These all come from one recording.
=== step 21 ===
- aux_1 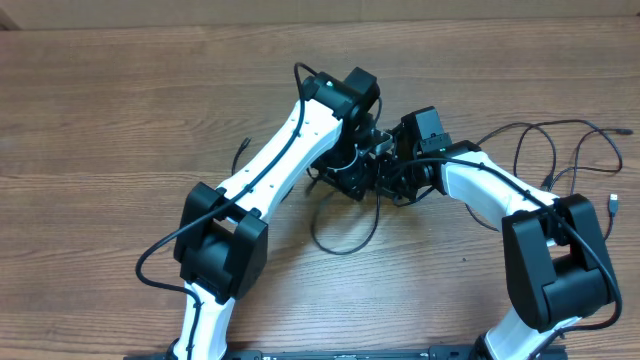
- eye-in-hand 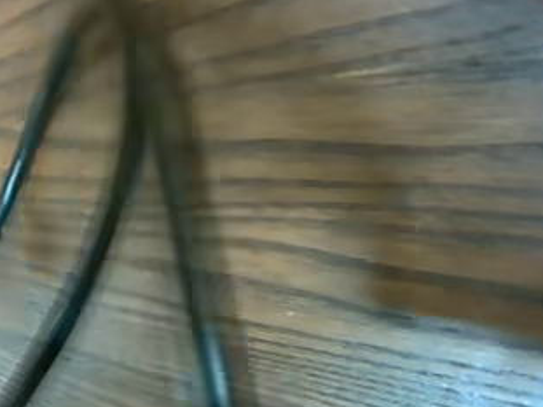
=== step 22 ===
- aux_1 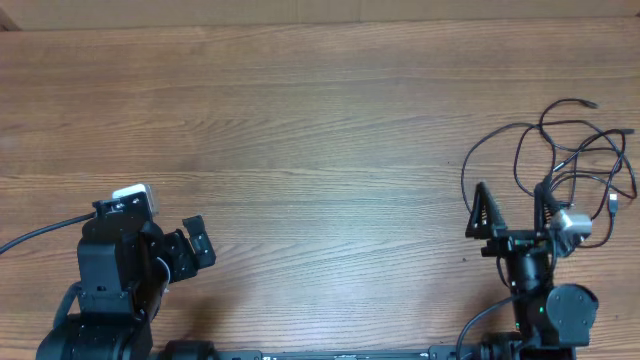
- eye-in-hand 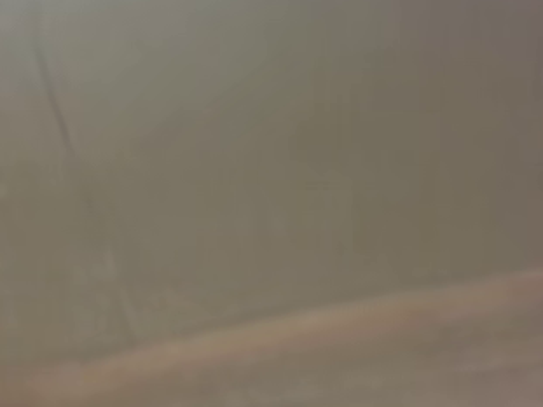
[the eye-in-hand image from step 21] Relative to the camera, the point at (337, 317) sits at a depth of 4.6 inches.
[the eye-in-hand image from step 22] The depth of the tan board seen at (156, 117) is 23.5 inches.
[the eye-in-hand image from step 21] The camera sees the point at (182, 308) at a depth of 5.5 inches.
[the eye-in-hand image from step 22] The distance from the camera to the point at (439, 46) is 23.6 inches.
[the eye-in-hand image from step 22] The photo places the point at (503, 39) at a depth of 23.7 inches.
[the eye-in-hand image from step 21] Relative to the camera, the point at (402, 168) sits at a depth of 4.1 inches.
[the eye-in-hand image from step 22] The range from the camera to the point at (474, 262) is 26.3 inches.
